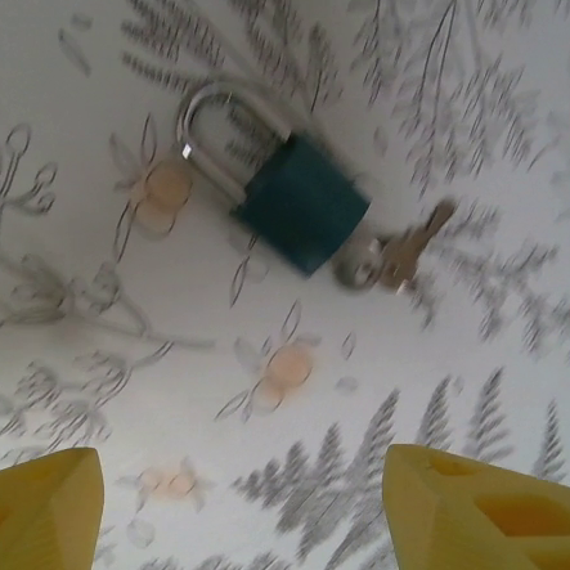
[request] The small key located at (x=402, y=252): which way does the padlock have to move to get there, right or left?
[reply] right
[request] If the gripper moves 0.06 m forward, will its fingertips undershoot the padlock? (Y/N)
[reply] N
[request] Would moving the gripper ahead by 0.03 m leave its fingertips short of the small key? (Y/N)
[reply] Y
